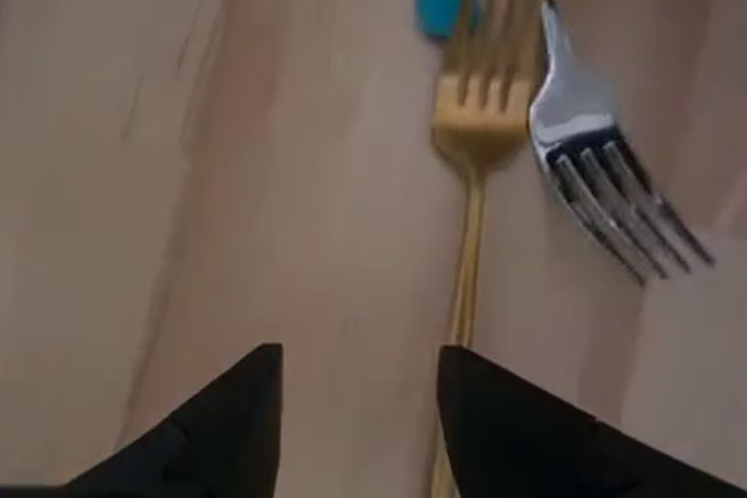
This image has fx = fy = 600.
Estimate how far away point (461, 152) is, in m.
0.173
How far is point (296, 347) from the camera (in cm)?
17.3
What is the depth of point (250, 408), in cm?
7.8
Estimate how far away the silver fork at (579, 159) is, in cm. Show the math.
Real size ≈ 2.5 cm
Endpoints: (548, 179), (622, 133)
Apparent size = √((622 - 548)² + (179 - 133)²) = 87 px
Distance from the camera = focal length × real size / apparent size = 600 × 2.5 / 87 = 17.2 cm
